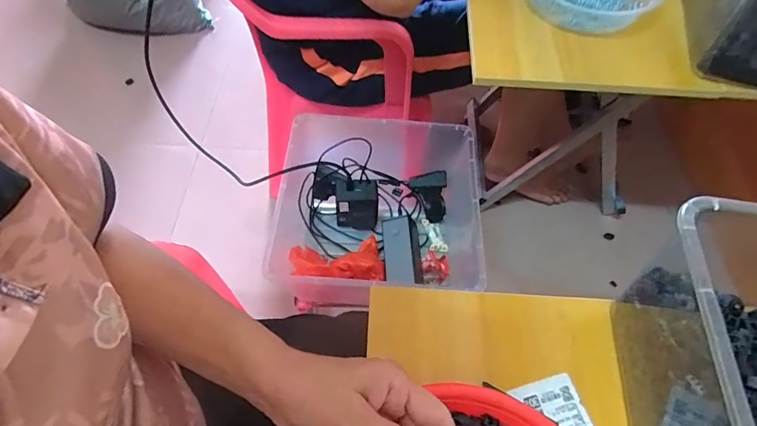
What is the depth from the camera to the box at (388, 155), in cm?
69.3
